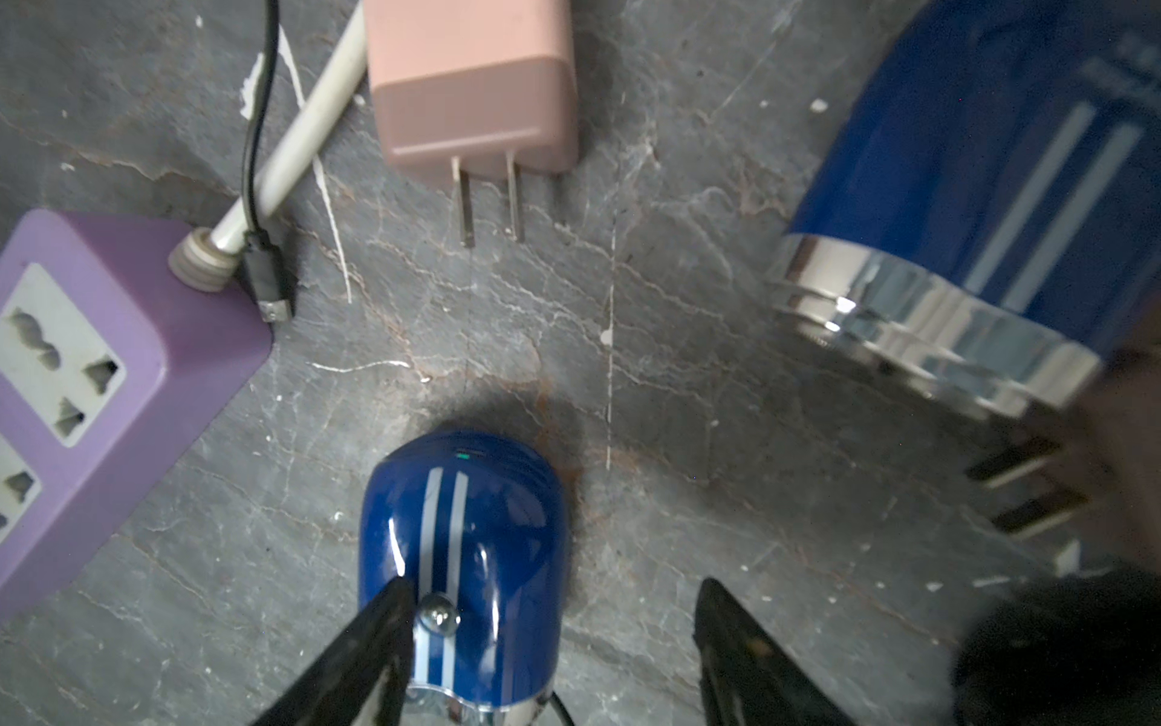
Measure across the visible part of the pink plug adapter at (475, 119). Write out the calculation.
Actual size ≈ 4.1 cm
Opposite edges: (377, 125), (576, 113)
Size in the image = √((576 - 377)² + (125 - 113)²) = 199 px
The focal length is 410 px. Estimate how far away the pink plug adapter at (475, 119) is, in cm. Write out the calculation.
Depth = focal length · actual size / size in the image = 410 · 4.1 / 199 = 8.4 cm
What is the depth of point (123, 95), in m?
0.12
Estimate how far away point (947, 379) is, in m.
0.07
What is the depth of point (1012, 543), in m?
0.10
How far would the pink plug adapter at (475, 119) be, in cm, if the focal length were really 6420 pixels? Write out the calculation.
Depth = focal length · actual size / size in the image = 6420 · 4.1 / 199 = 132.3 cm
